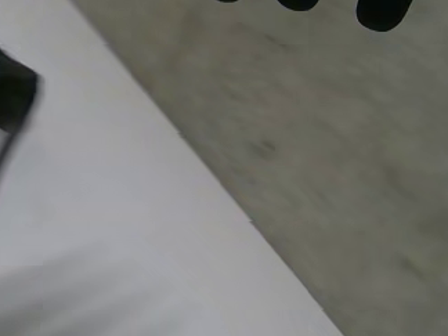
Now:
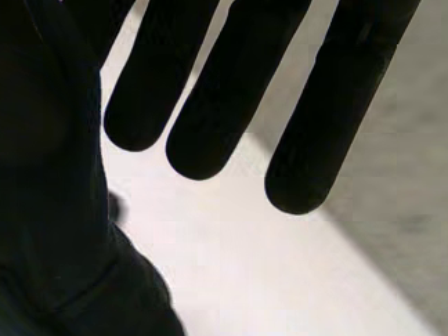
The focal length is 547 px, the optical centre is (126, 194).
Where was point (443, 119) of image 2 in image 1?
[297, 47]
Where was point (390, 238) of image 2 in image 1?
[244, 164]
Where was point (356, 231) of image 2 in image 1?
[212, 158]
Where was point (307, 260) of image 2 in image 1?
[165, 178]
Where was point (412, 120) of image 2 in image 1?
[270, 48]
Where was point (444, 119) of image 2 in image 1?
[298, 47]
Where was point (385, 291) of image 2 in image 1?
[236, 215]
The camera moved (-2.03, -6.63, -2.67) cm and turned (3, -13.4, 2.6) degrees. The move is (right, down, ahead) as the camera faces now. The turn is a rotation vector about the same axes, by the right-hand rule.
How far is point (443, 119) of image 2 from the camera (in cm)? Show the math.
Same point in image 1: (297, 47)
Lens distortion: small
With the camera's turn undone = (297, 47) rotated by (-3, 13.4, -2.6) degrees = (441, 52)
Parallax in y = 52 - 119 = -67 px
Pixels from centre = 52 - 194 = -142 px
Depth = (focal length * move down - pixels from centre * move ahead) / parallax = (547 * (-6.63) - (-142) * (-2.67)) / (-67) = (-3626.61 - 379.14) / (-67) = -4005.75 / (-67) = 59.8 cm
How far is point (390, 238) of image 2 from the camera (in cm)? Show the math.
Same point in image 1: (244, 164)
Lens distortion: small
With the camera's turn undone = (244, 164) rotated by (-3, 13.4, -2.6) degrees = (386, 183)
Parallax in y = 183 - 238 = -55 px
Pixels from centre = 183 - 194 = -11 px
Depth = (focal length * move down - pixels from centre * move ahead) / parallax = (547 * (-6.63) - (-11) * (-2.67)) / (-55) = (-3626.61 - 29.37) / (-55) = -3655.98 / (-55) = 66.5 cm
